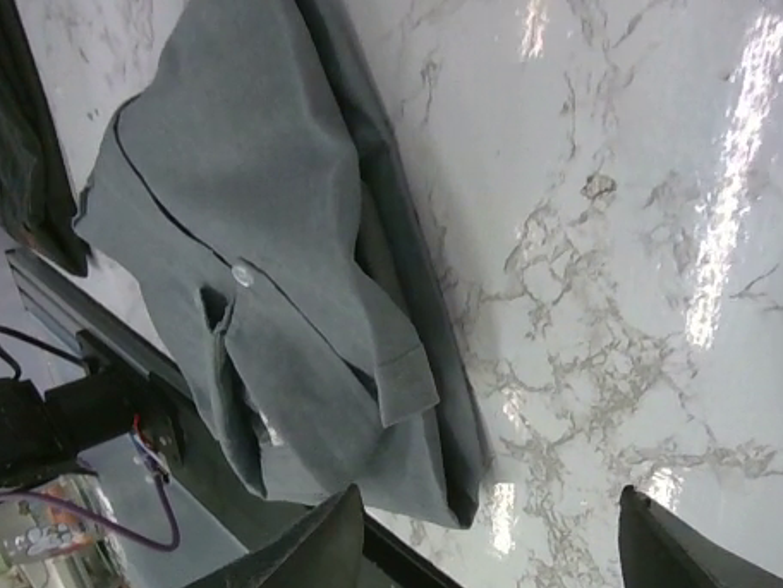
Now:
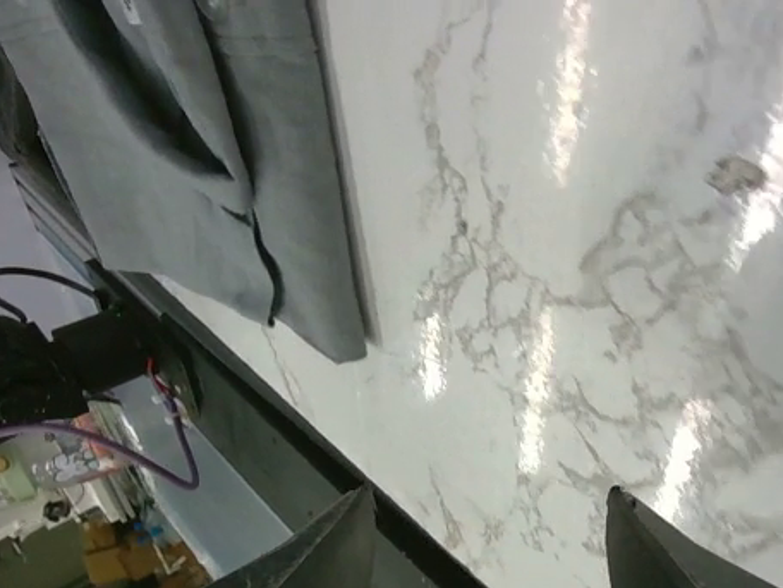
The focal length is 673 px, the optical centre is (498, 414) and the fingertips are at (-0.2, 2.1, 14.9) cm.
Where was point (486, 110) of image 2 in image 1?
[431, 159]
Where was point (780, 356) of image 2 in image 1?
[642, 312]
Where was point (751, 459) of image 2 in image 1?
[635, 399]
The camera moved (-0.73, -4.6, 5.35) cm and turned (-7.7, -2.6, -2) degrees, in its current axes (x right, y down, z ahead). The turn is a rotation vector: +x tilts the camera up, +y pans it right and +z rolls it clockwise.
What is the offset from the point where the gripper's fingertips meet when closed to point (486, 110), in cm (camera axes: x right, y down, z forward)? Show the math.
Match in image 1: (431, 159)
Lens distortion: small
Corrected for the turn = (431, 159) rotated by (7.7, 2.6, 2) degrees = (470, 49)
Disparity in y = 49 − 110 = -61 px
Pixels from centre = 49 − 414 = -365 px
Depth = (focal length × move down − pixels from centre × move ahead) ÷ disparity = (673 × (-4.6) − (-365) × 5.35) ÷ (-61) = (-3095.8 − (-1952.75)) ÷ (-61) = -1143.05 ÷ (-61) = 18.7 cm
Right of the camera = (x − centre x) × depth ÷ focal length = (486 − 498) × 18.7 ÷ 673 = -0.3 cm
Down from the camera = (y − centre y) × depth ÷ focal length = (110 − 414) × 18.7 ÷ 673 = -8.4 cm
From the fingertips = (right, down, depth) − fingertips = (-0.3, -8.4, 18.7) − (-0.2, 2.1, 14.9) = (-0.1, -10.5, 3.8) cm
If I closed now, would that point be between the fingertips? no
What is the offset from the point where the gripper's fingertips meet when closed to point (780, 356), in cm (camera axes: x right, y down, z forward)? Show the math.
Match in image 1: (642, 312)
Lens distortion: small
Corrected for the turn = (642, 312) rotated by (7.7, 2.6, 2) degrees = (684, 221)
Disparity in y = 221 − 356 = -135 px
Pixels from centre = 221 − 414 = -193 px
Depth = (focal length × move down − pixels from centre × move ahead) ÷ disparity = (673 × (-4.6) − (-193) × 5.35) ÷ (-135) = (-3095.8 − (-1032.55)) ÷ (-135) = -2063.25 ÷ (-135) = 15.3 cm
Right of the camera = (x − centre x) × depth ÷ focal length = (780 − 498) × 15.3 ÷ 673 = 6.4 cm
Down from the camera = (y − centre y) × depth ÷ focal length = (356 − 414) × 15.3 ÷ 673 = -1.3 cm
From the fingertips = (right, down, depth) − fingertips = (6.4, -1.3, 15.3) − (-0.2, 2.1, 14.9) = (6.6, -3.4, 0.4) cm
If I closed now, would that point be between the fingertips? no
